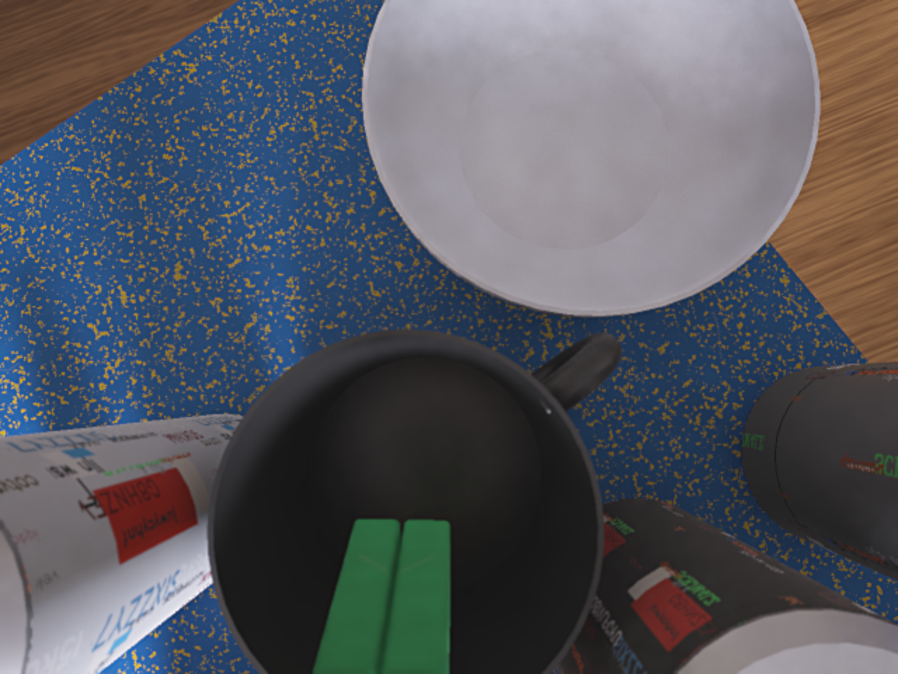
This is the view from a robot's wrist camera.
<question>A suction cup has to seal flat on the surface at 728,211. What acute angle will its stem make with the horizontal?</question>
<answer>around 38°</answer>
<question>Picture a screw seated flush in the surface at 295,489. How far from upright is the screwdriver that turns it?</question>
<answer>around 89°</answer>
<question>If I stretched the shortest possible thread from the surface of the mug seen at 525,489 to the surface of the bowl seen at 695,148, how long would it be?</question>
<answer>around 0.5 centimeters</answer>
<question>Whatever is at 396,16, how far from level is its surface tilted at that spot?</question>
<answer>around 80°</answer>
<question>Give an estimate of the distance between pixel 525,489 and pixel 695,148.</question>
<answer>around 14.4 centimeters</answer>
